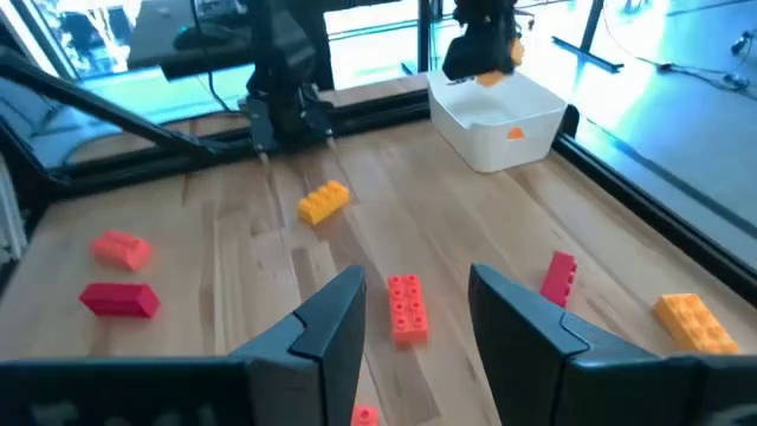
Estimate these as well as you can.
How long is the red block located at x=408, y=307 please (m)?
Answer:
Estimated 0.068 m.
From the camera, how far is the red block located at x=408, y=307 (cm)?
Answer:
Depth: 36.2 cm.
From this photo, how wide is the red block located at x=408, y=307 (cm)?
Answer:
That'd be about 3.3 cm.
